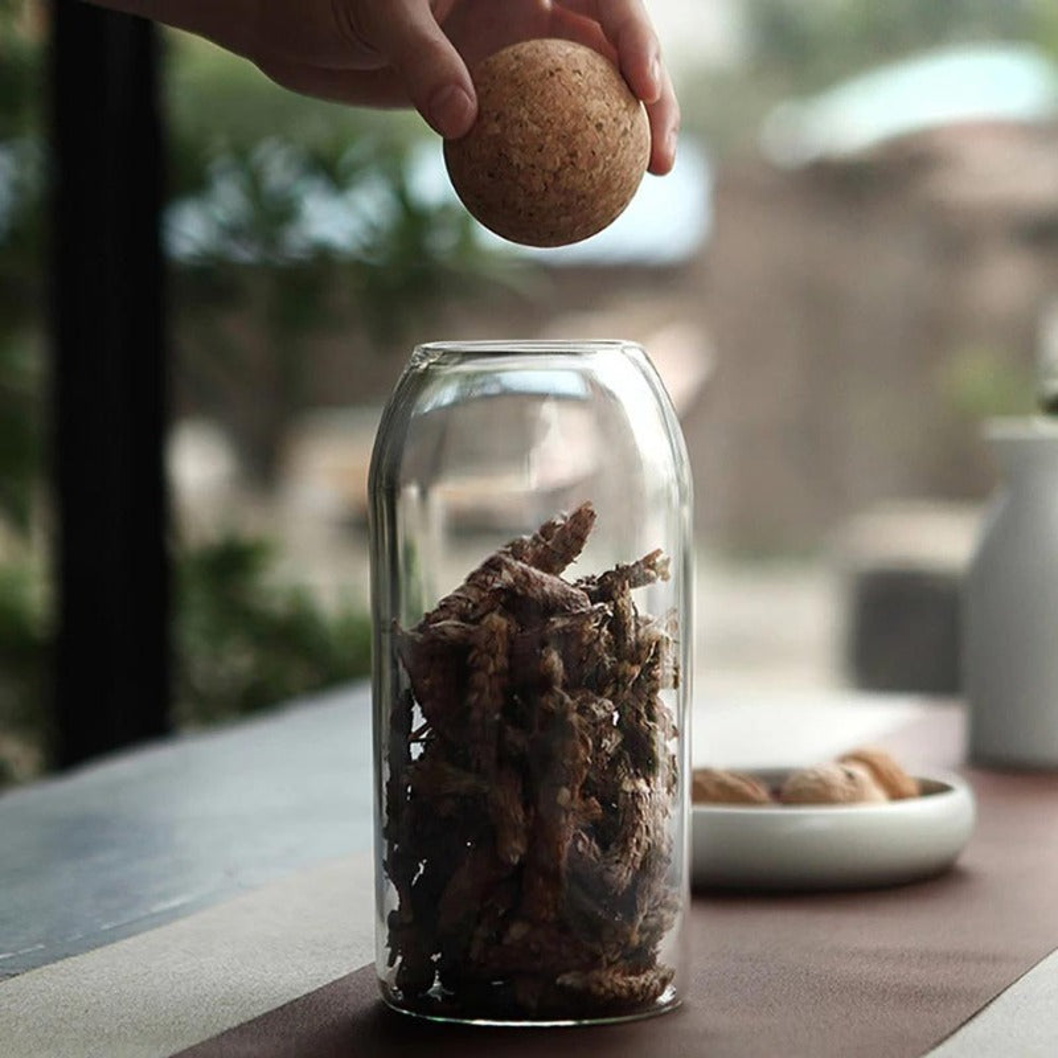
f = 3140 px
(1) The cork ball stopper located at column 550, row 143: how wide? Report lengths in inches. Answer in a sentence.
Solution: A gripper closing on the cork ball stopper located at column 550, row 143 needs an opening of about 2.5 in.
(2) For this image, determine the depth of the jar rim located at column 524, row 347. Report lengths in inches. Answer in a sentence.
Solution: The estimated depth of the jar rim located at column 524, row 347 from the camera is 38.6 in.
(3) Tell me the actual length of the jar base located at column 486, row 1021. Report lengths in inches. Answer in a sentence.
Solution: The estimate for the length of the jar base located at column 486, row 1021 is 3.5 in.
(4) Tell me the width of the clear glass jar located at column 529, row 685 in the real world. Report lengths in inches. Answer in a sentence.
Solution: A grasp on the clear glass jar located at column 529, row 685 requires a jaw opening of about 3.7 in.
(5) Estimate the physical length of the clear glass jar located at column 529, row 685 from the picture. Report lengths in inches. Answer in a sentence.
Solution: The span of the clear glass jar located at column 529, row 685 along its longest direction is 8.1 in.
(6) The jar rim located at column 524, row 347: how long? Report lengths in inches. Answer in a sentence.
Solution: The maximum extent of the jar rim located at column 524, row 347 is roughly 2.8 in.
